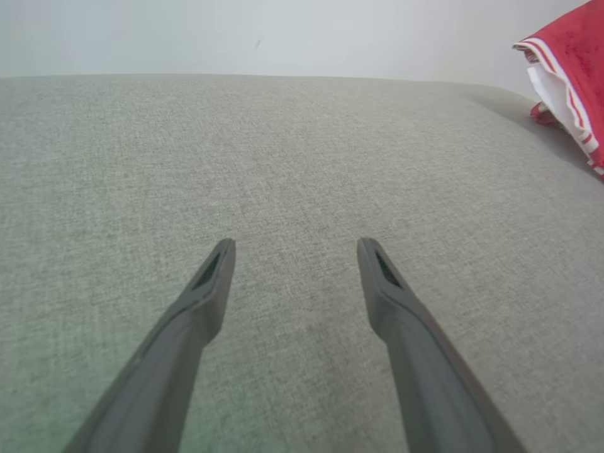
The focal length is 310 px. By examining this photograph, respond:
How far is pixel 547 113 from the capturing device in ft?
1.11

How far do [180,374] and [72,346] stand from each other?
4.6 cm

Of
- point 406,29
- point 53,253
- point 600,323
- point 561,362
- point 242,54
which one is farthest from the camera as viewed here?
point 406,29

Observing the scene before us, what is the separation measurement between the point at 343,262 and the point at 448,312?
0.05 m

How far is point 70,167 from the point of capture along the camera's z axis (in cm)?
13.8

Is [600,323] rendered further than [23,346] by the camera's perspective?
Yes

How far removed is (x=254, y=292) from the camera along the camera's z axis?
0.11 m

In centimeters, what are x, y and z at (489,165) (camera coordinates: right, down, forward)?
(14.6, -4.8, 24.2)

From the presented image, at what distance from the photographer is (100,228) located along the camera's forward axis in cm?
11.7

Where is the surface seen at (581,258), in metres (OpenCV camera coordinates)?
(0.164, 0.019, 0.181)

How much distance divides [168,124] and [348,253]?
0.14 meters

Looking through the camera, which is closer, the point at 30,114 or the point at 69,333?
the point at 69,333

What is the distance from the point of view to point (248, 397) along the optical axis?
0.09 m

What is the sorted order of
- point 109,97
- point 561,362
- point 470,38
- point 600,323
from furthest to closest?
point 470,38
point 109,97
point 600,323
point 561,362

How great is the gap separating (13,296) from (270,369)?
0.279 feet

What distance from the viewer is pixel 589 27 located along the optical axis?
0.29 m

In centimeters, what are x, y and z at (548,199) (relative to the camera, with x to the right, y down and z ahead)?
(17.7, -1.9, 22.3)

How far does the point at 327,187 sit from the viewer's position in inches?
6.70

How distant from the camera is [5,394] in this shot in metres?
0.07

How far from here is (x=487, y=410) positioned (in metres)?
0.05

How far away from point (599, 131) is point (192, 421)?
37.3 centimetres

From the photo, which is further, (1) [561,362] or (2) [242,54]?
(2) [242,54]

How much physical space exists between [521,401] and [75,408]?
14.5cm
